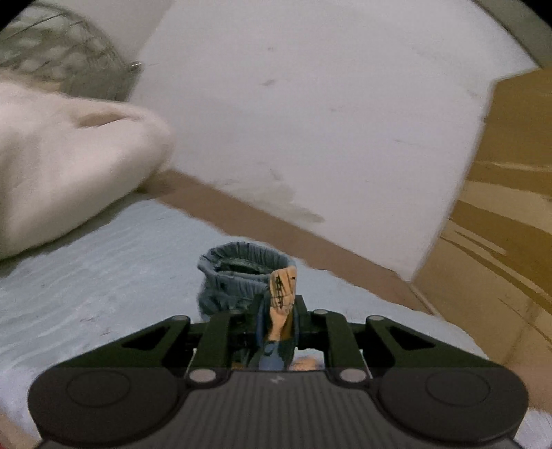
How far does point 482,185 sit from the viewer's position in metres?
1.11

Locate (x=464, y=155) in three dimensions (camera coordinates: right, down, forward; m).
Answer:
(1.210, -0.554, 1.280)

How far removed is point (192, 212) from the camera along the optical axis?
87.0cm

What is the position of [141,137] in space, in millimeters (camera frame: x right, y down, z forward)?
(-366, -273, 573)

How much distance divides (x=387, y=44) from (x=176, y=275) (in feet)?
5.50

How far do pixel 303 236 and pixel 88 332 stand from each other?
3.682 feet

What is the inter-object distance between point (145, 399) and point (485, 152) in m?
1.81

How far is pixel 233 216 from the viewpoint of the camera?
1054 mm

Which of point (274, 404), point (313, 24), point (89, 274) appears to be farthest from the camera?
point (313, 24)

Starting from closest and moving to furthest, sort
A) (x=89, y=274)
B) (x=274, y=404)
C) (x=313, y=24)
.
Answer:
(x=274, y=404) < (x=89, y=274) < (x=313, y=24)

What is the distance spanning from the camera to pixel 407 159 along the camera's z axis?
52.08 inches

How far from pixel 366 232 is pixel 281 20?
141.2 cm

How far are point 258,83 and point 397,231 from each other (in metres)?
1.19

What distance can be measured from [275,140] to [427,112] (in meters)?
0.96

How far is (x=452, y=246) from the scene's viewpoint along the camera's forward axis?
1.23 m

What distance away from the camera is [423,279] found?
1.38 m

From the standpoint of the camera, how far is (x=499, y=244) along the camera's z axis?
34.40 inches

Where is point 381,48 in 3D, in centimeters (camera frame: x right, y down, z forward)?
(61.7, -116.3, 113.7)

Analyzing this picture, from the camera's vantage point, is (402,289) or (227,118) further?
(227,118)

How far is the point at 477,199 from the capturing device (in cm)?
113.1

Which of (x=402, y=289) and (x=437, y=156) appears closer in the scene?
(x=402, y=289)

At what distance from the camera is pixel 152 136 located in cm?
64.4

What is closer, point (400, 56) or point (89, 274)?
point (89, 274)
